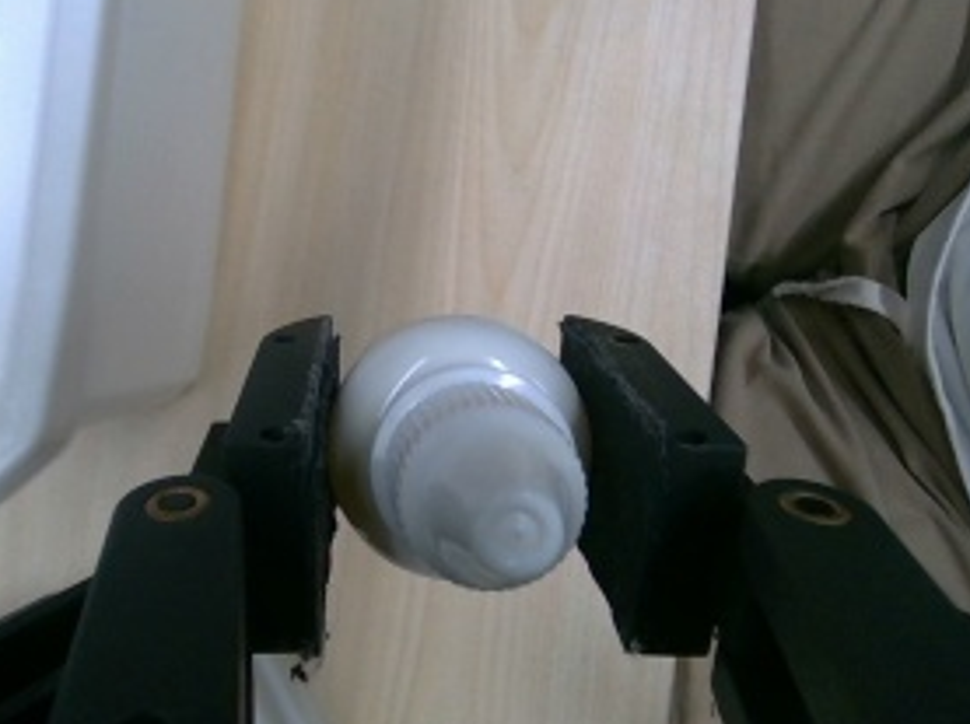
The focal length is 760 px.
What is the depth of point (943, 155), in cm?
34.0
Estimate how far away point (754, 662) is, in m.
0.068
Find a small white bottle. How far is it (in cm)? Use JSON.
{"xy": [460, 424], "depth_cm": 8.1}
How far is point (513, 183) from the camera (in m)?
0.240
